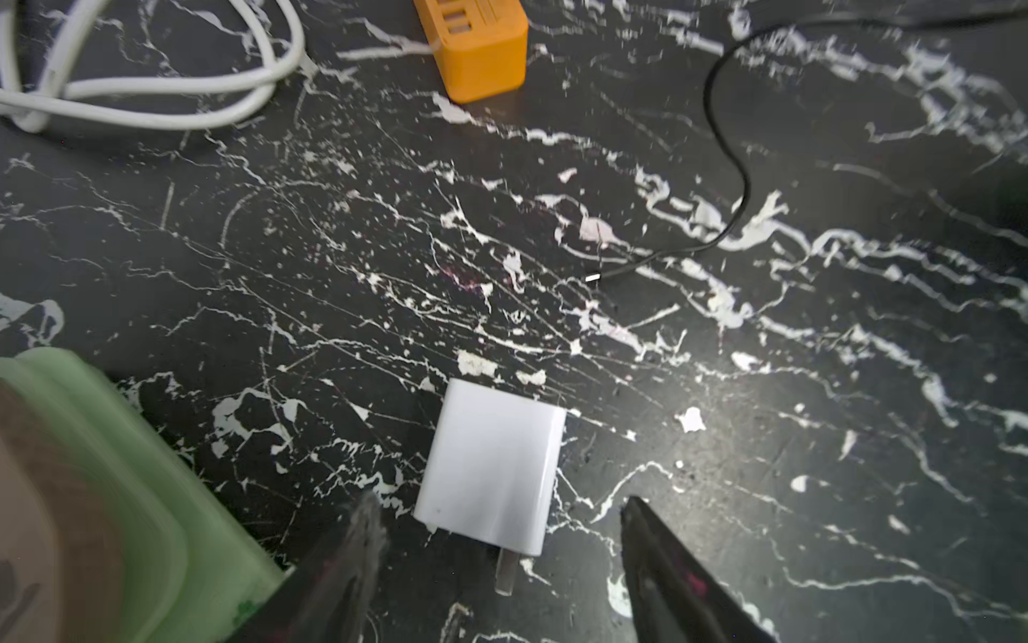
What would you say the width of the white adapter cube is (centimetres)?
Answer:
around 4.8 centimeters
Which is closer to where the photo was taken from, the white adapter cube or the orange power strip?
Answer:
the white adapter cube
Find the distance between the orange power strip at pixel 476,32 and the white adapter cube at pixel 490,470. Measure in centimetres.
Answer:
around 20.3 centimeters
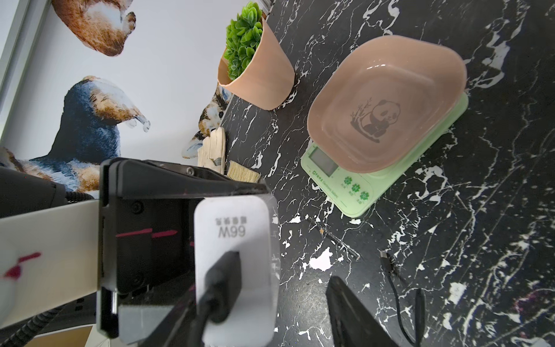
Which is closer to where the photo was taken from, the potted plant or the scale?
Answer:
the scale
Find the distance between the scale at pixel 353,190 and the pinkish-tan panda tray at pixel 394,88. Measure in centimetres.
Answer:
around 13.0 centimeters
